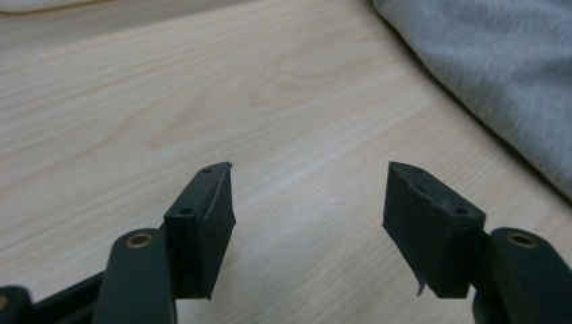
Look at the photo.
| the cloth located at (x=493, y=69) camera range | 16.3 centimetres |
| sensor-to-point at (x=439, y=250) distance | 6.3 centimetres |
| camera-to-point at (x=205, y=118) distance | 15.3 centimetres |
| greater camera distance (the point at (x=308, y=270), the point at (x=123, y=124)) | the point at (x=123, y=124) |
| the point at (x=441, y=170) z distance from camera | 15.0 centimetres |
